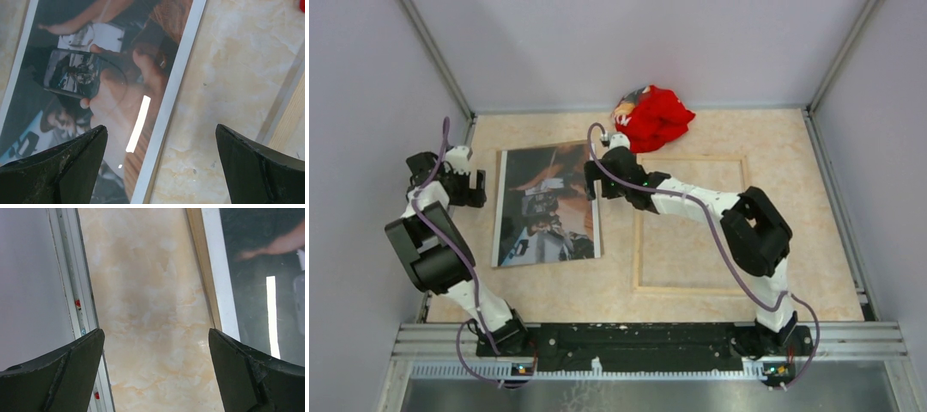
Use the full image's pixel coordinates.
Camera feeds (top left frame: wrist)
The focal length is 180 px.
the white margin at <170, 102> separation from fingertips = 9.2 cm.
